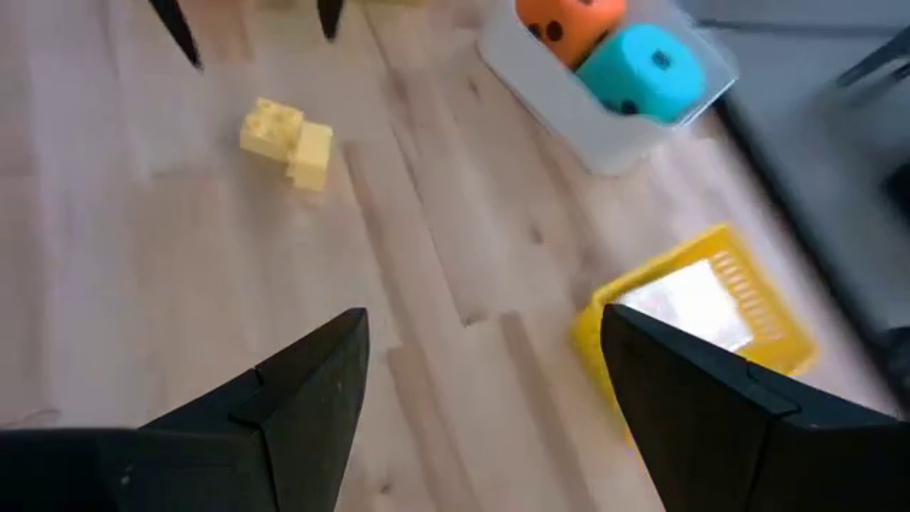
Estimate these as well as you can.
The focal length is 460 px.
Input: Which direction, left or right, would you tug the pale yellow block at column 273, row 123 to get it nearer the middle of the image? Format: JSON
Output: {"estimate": "right"}
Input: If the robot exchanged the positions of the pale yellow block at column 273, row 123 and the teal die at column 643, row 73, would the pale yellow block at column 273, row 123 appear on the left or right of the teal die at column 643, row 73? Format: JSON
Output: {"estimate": "right"}
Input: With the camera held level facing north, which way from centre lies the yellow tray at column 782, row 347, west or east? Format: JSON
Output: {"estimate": "east"}
